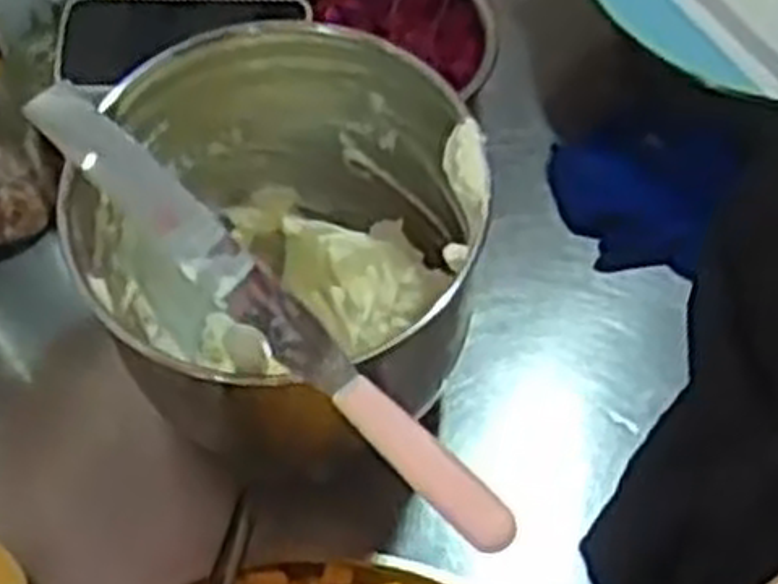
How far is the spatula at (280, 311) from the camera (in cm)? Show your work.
Endpoints: (43, 90), (504, 551)
Actual span ≈ 33.3 cm
Span in pixels = sqrt((504 - 43)^2 + (551 - 90)^2) = 652 px
Focal length ≈ 1240 px
Depth = focal length * actual span / span in pixels = 1240 * 33.3 / 652 = 63.3 cm
